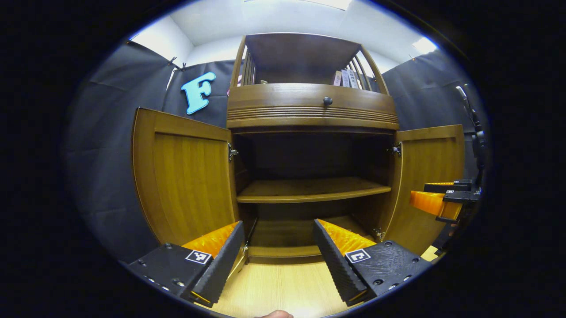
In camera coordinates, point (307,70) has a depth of 67.8 centimetres.
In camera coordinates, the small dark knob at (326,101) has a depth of 33.0 centimetres.
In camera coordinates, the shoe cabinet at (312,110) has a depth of 34.1 centimetres.
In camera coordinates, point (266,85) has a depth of 34.0 centimetres.
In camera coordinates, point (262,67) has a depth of 65.2 centimetres.
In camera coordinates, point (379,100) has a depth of 33.3 centimetres.
